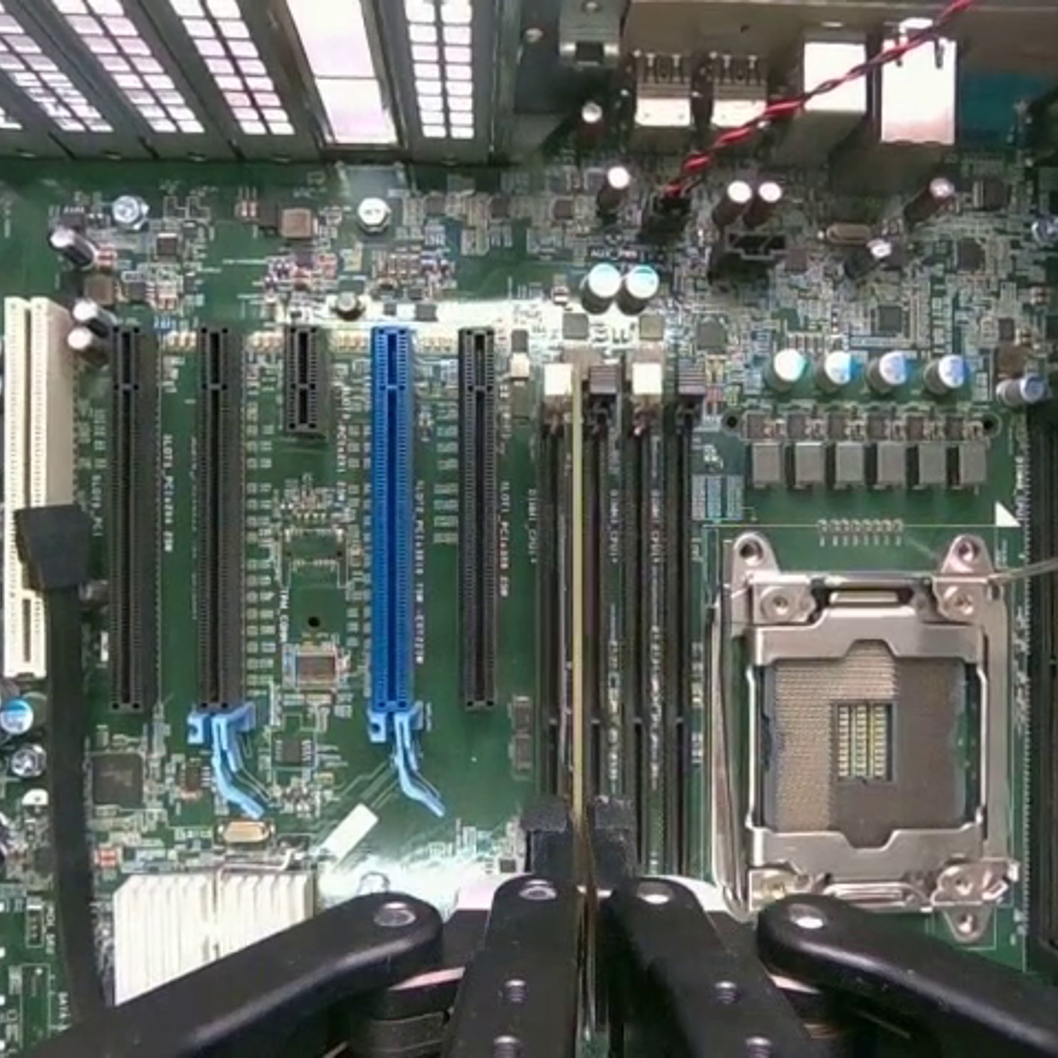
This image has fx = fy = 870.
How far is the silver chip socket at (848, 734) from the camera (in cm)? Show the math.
True size ≈ 6.9 cm
Edge pixels: (741, 738), (1007, 730)
Size in the image = √((1007 − 741)² + (738 − 730)²) = 266 px
Distance from the camera = focal length × true size ÷ size in the image = 870 × 6.9 ÷ 266 = 22.6 cm
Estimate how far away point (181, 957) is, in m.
0.200
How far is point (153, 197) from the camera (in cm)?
21.0
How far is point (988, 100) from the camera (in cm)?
21.1
